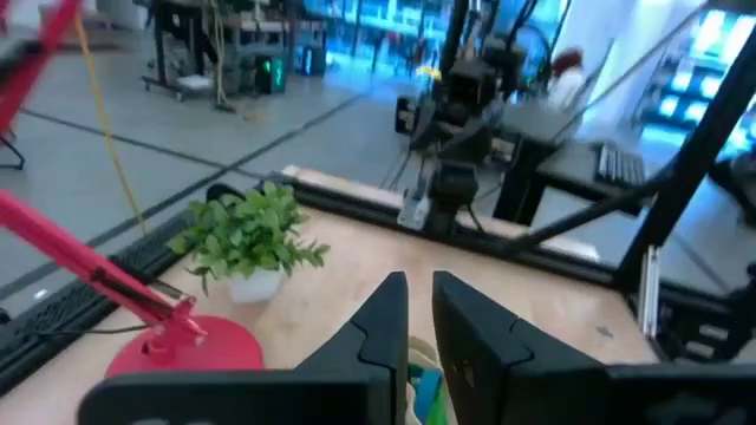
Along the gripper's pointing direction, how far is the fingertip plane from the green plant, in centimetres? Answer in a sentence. The approach depth from the fingertips to the green plant is about 29.4 cm.
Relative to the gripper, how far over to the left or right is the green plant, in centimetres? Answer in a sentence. The horizontal offset in the image from the tool tip to the green plant is 16.7 cm to the left.
